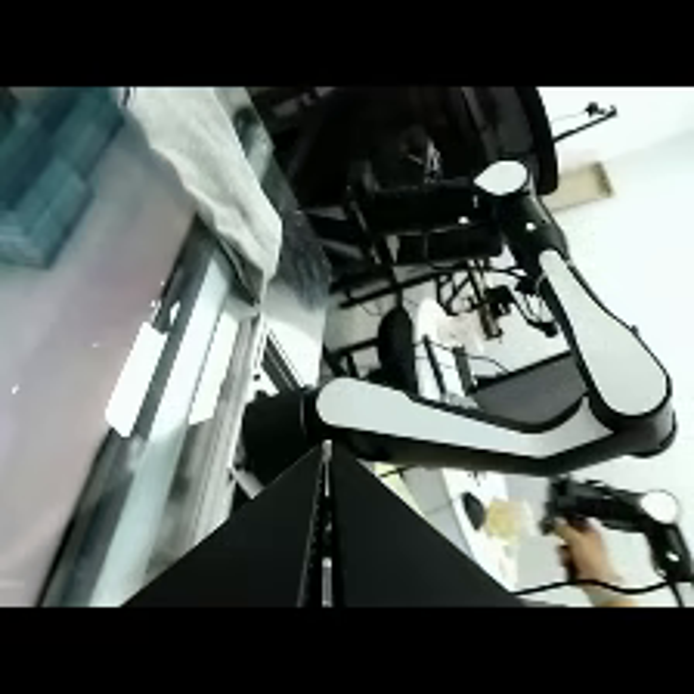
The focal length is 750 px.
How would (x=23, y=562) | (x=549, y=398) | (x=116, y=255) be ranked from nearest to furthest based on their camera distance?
(x=23, y=562) → (x=116, y=255) → (x=549, y=398)

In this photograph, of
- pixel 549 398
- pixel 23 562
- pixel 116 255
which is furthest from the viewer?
pixel 549 398

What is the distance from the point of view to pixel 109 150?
0.702m

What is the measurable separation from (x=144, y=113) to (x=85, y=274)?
229mm

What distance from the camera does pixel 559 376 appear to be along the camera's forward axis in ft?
5.263

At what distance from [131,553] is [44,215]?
0.276 meters

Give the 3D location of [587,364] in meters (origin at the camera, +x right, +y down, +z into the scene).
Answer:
(0.245, 0.005, 0.693)

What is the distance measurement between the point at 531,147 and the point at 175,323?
1135 mm

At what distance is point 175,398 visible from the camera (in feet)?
2.311

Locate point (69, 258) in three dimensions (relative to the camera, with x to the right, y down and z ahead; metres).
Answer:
(-0.210, -0.083, 0.616)

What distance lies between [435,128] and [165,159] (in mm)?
933

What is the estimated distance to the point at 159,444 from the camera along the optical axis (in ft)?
2.165

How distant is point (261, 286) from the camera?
3.089 feet

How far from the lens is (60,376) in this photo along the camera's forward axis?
57.4 cm

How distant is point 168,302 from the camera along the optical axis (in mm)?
751

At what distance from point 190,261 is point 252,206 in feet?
0.580

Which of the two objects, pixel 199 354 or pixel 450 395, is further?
pixel 450 395

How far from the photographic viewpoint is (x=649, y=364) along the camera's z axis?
0.669 meters

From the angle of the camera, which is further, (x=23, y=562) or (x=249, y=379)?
(x=249, y=379)

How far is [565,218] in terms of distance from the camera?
3.838 meters

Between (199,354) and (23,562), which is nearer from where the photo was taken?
(23,562)

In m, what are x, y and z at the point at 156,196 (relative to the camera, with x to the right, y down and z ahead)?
(-0.173, -0.169, 0.773)

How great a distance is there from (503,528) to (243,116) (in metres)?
1.302
